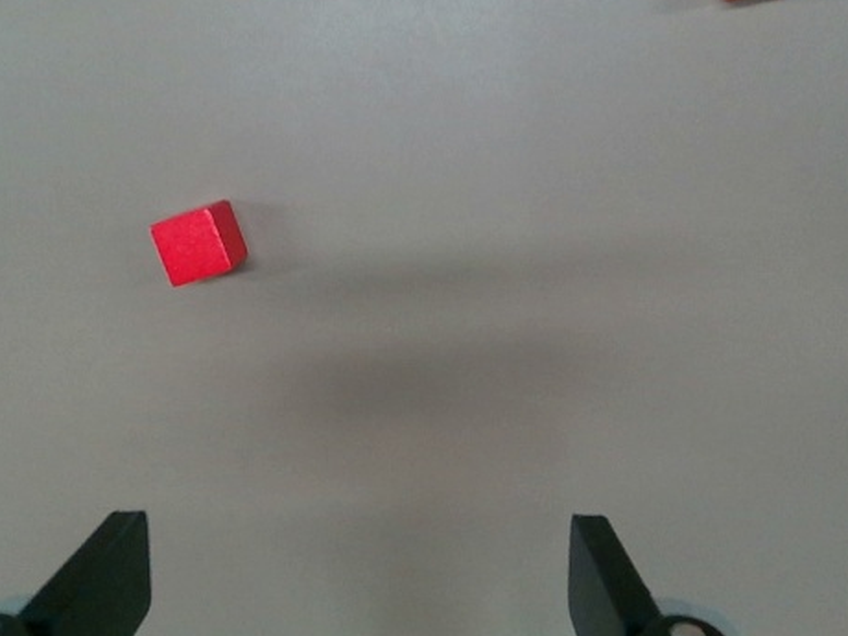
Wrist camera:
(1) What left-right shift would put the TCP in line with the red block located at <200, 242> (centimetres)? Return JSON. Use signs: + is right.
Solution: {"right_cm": -14.3}
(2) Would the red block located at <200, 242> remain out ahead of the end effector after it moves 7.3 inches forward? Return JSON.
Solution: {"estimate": true}
